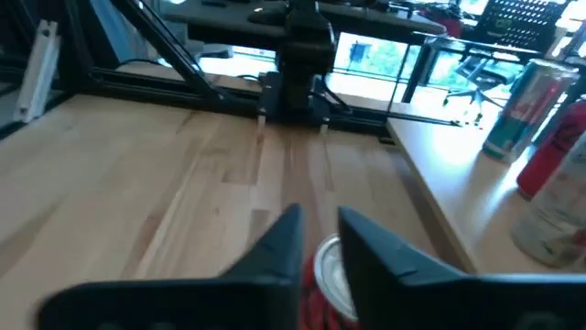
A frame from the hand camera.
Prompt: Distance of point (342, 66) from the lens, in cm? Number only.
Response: 350.3

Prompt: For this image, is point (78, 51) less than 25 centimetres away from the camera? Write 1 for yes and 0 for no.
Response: 0

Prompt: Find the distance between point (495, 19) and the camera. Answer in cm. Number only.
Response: 179.6

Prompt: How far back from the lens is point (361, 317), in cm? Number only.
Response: 7.5

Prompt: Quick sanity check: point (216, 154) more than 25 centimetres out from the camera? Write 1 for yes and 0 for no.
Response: 1

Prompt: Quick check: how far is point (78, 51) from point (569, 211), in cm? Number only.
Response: 64.1

